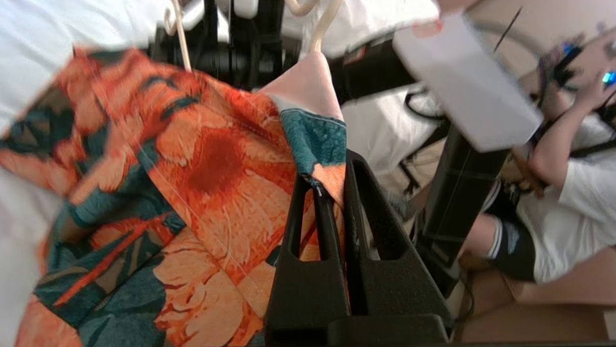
Which is at a greater distance from the camera, the spot at pixel x=381, y=162 or the spot at pixel x=112, y=21?
Answer:
The spot at pixel x=381, y=162.
camera distance: the spot at pixel x=511, y=202 less than the spot at pixel x=44, y=199? Answer yes or no.
Answer:
No.
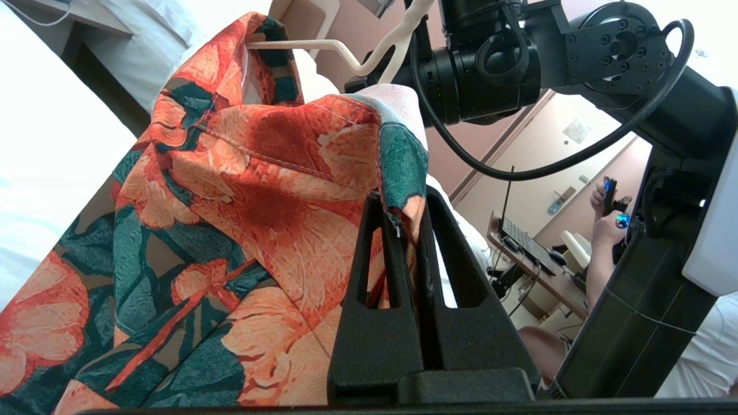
Which is at a greater distance from the camera, the spot at pixel x=546, y=350 or the spot at pixel x=579, y=308?
Answer:
The spot at pixel x=546, y=350.
